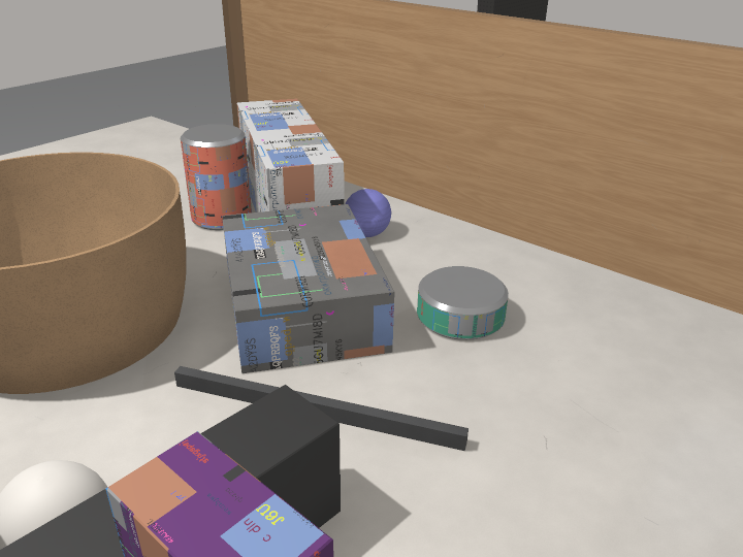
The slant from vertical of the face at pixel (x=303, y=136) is 90 degrees.
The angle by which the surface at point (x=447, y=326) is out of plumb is 0 degrees.
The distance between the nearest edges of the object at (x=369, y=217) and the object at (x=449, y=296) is 12.6 centimeters.
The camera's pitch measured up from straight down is 59 degrees.
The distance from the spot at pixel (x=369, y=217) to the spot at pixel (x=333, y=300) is 22.3 centimeters.
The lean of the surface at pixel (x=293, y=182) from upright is 0 degrees.
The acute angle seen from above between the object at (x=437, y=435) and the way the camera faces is 74 degrees.
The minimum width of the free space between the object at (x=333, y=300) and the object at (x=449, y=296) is 3.8 centimeters.
